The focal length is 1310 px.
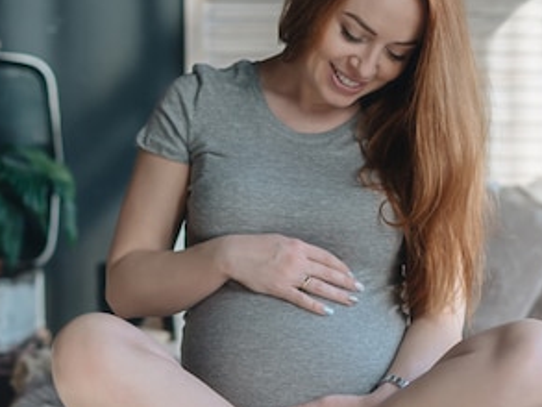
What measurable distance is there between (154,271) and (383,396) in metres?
0.38

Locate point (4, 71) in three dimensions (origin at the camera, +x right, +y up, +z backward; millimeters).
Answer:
(-772, 383, -3817)

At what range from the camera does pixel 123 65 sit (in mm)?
3815

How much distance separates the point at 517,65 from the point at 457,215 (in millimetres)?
1870

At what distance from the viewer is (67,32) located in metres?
3.82

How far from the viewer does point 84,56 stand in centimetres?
382

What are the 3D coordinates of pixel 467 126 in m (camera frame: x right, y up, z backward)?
(0.30, 0.12, -1.97)

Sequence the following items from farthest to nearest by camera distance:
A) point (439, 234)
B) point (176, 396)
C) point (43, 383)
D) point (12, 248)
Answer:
point (12, 248)
point (43, 383)
point (439, 234)
point (176, 396)

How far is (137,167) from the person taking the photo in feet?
6.66

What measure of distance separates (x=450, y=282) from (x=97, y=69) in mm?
2063

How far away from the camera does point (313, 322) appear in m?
1.89

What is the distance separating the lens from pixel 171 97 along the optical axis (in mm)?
2038

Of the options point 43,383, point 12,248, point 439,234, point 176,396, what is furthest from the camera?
point 12,248

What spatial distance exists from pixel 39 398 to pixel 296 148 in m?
0.84

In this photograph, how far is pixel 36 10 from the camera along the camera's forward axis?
3815 mm

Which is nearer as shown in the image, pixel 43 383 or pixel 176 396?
pixel 176 396

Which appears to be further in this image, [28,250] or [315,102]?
[28,250]

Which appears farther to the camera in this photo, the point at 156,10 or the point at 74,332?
the point at 156,10

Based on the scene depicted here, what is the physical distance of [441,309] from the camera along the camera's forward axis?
199cm

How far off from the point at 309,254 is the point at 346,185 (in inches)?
5.9

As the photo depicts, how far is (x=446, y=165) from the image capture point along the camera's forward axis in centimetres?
196

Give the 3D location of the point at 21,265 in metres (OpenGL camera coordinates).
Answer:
(-0.70, -0.17, -3.68)

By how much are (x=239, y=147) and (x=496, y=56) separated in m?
1.92
